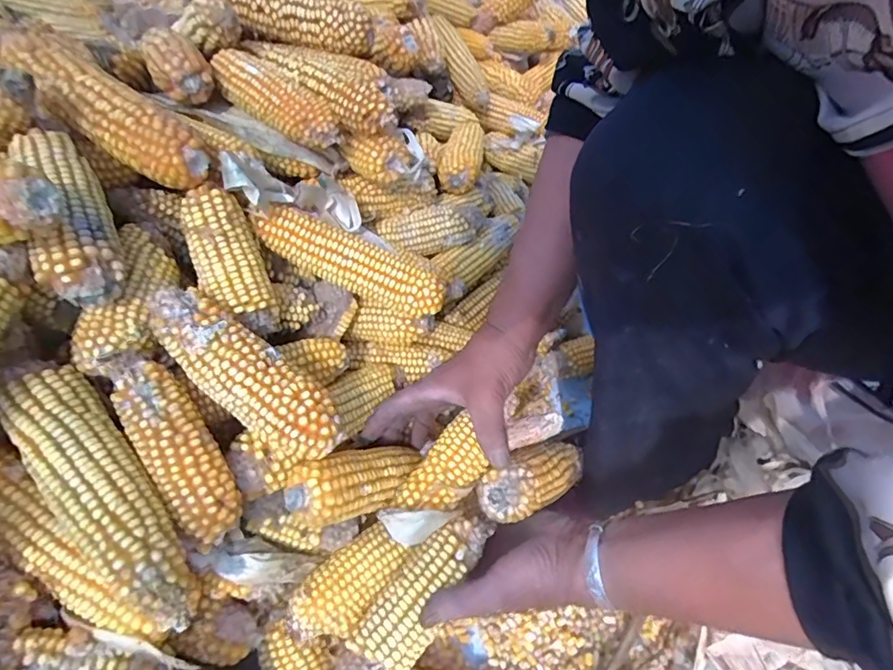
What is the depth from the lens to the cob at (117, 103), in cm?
36.2
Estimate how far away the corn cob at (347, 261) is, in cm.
43.9
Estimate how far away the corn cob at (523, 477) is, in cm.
45.1
